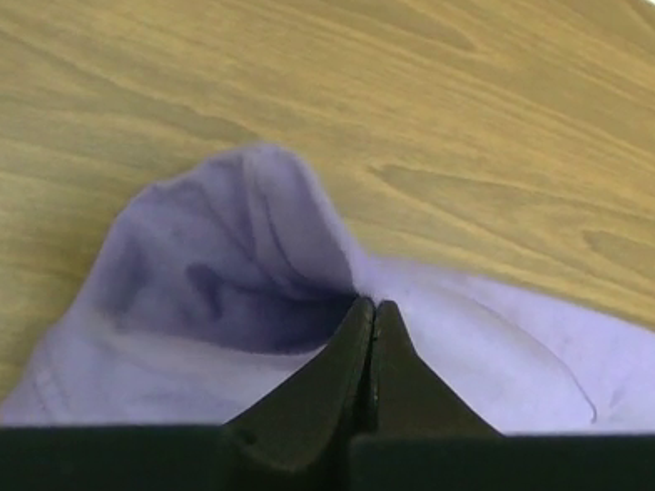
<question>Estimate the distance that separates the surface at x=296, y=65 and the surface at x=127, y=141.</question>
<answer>Approximately 7 cm</answer>
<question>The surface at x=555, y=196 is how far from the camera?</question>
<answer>Approximately 32 cm</answer>
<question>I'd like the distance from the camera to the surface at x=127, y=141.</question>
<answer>Approximately 25 cm</answer>
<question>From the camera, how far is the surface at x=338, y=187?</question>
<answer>Approximately 28 cm</answer>
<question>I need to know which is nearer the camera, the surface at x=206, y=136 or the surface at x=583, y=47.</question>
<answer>The surface at x=206, y=136</answer>
